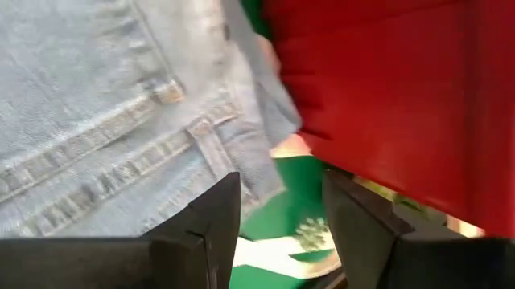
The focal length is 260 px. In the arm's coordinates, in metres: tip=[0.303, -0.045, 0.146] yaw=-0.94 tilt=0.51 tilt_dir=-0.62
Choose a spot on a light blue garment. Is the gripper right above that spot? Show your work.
Light blue garment: pixel (137, 95)
Where the gripper would land: (196, 138)
Error right in the picture ~ -0.044 m
Error up in the picture ~ 0.037 m
Picture right, in the arm's axes = (cos(yaw), sin(yaw)) = (cos(-0.94), sin(-0.94)) = (0.590, -0.808)
Picture up, in the arm's axes = (-sin(yaw), cos(yaw)) = (0.808, 0.590)
Move = error right * picture right + error up * picture up = -0.044 * (0.590, -0.808) + 0.037 * (0.808, 0.590) = (0.004, 0.057) m
Goal = tip + move = (0.303, -0.045) + (0.004, 0.057) = (0.307, 0.012) m
Length of the move = sqrt(0.004**2 + 0.057**2) = 0.057 m
Lined up (within 0.02 m)? 0.057 >= 0.02, so no
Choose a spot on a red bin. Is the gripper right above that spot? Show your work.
Red bin: pixel (397, 73)
Where the gripper would land: (196, 138)
Error right in the picture ~ 0.092 m
Error up in the picture ~ 0.052 m
Picture right, in the arm's axes = (cos(yaw), sin(yaw)) = (cos(-0.94), sin(-0.94)) = (0.590, -0.808)
Picture up, in the arm's axes = (-sin(yaw), cos(yaw)) = (0.808, 0.590)
Move = error right * picture right + error up * picture up = 0.092 * (0.590, -0.808) + 0.052 * (0.808, 0.590) = (0.096, -0.044) m
Goal = tip + move = (0.303, -0.045) + (0.096, -0.044) = (0.399, -0.089) m
Length of the move = sqrt(0.096**2 + (-0.044)**2) = 0.106 m
Lined up (within 0.02 m)? 0.106 >= 0.02, so no
